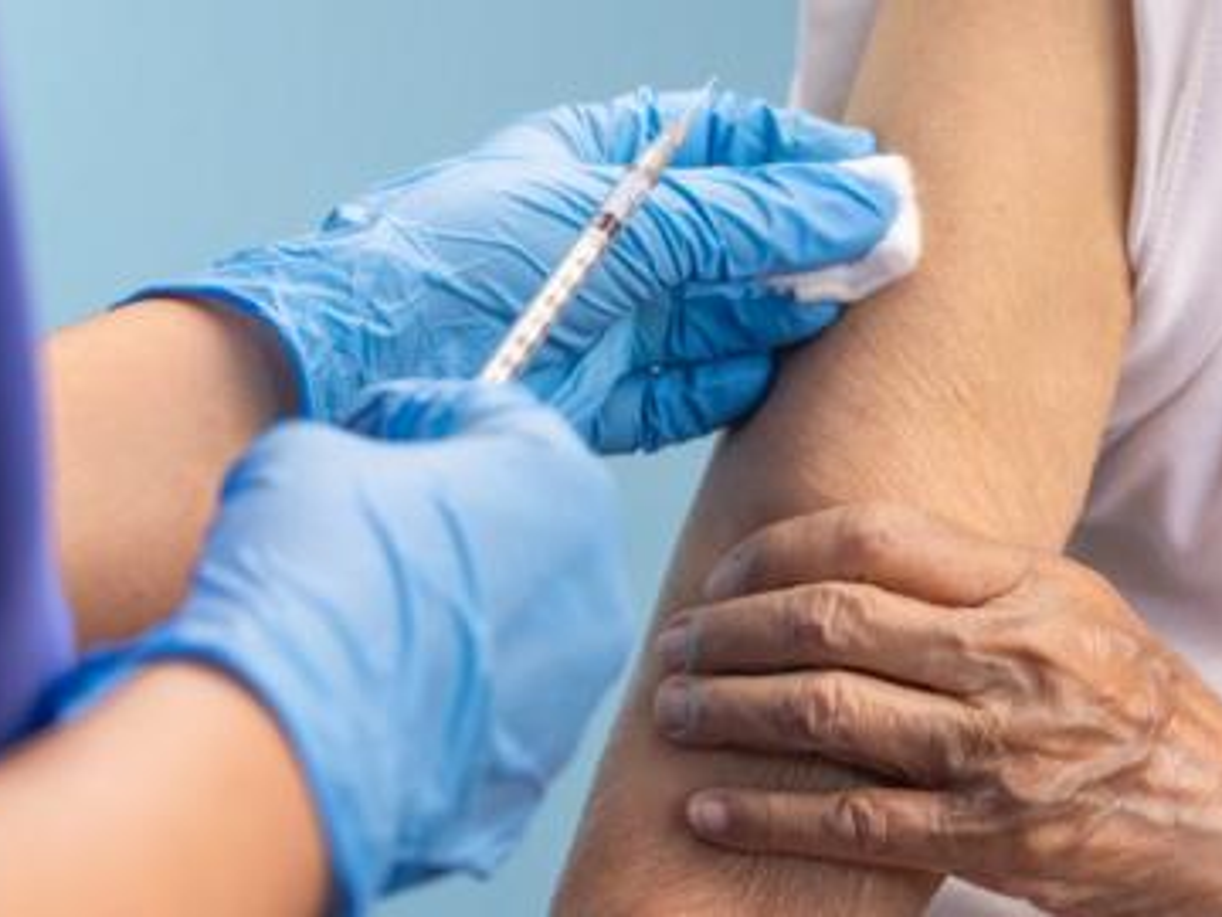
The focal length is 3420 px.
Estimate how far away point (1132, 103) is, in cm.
92.2
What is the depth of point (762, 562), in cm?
83.2
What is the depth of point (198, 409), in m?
0.83
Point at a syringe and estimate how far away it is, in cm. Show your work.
Pixel: (588, 249)
Opposite edges: (493, 378), (714, 79)
Size in the image = √((714 - 493)² + (378 - 79)²) = 372 px
Actual size ≈ 8.7 cm
Distance = focal length × actual size / size in the image = 3420 × 8.7 / 372 = 80.0 cm
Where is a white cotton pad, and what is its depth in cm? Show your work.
Pixel: (877, 256)
Opposite edges: (826, 300), (911, 171)
Size in the image = √((911 - 826)² + (300 - 171)²) = 154 px
Actual size ≈ 3.9 cm
Distance = focal length × actual size / size in the image = 3420 × 3.9 / 154 = 86.6 cm
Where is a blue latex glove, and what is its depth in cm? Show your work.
Pixel: (524, 222)
Opposite edges: (137, 297), (891, 215)
Size in the image = √((891 - 137)² + (297 - 215)²) = 758 px
Actual size ≈ 19.4 cm
Distance = focal length × actual size / size in the image = 3420 × 19.4 / 758 = 87.5 cm
